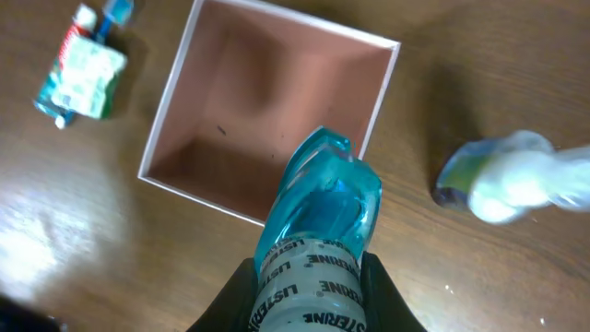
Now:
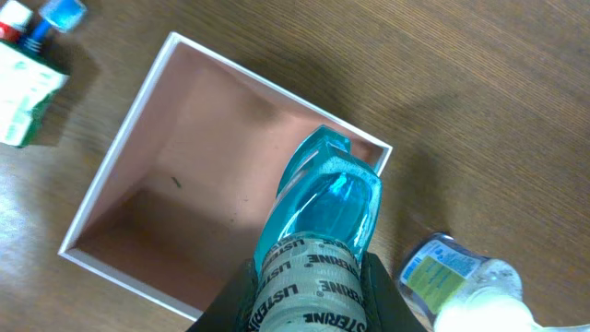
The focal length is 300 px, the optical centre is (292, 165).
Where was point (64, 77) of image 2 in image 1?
[125, 58]
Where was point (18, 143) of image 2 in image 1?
[99, 115]
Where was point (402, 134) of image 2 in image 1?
[417, 53]
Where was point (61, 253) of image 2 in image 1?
[139, 177]
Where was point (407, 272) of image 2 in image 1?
[442, 177]
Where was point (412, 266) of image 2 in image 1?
[447, 171]
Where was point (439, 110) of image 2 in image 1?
[451, 24]
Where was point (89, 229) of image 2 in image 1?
[158, 163]
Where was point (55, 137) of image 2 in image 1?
[124, 110]
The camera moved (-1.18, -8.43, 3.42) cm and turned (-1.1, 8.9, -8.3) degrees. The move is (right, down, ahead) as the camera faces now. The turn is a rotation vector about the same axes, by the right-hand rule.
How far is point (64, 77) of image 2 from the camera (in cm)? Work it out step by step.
Same point in image 1: (125, 58)
Lens distortion: small
With the camera's turn undone = (125, 58) rotated by (1.1, -8.9, 8.3) degrees = (77, 11)
Parallax in y = 11 - 77 = -66 px
Pixels from centre = 11 - 165 = -154 px
Depth = (focal length * move down - pixels from centre * move ahead) / parallax = (300 * (-8.43) - (-154) * 3.42) / (-66) = (-2529 - (-526.68)) / (-66) = -2002.32 / (-66) = 30.3 cm
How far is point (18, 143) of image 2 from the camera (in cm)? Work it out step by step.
Same point in image 1: (99, 115)
Lens distortion: small
With the camera's turn undone = (99, 115) rotated by (1.1, -8.9, 8.3) degrees = (36, 68)
Parallax in y = 68 - 143 = -75 px
Pixels from centre = 68 - 165 = -97 px
Depth = (focal length * move down - pixels from centre * move ahead) / parallax = (300 * (-8.43) - (-97) * 3.42) / (-75) = (-2529 - (-331.74)) / (-75) = -2197.26 / (-75) = 29.3 cm
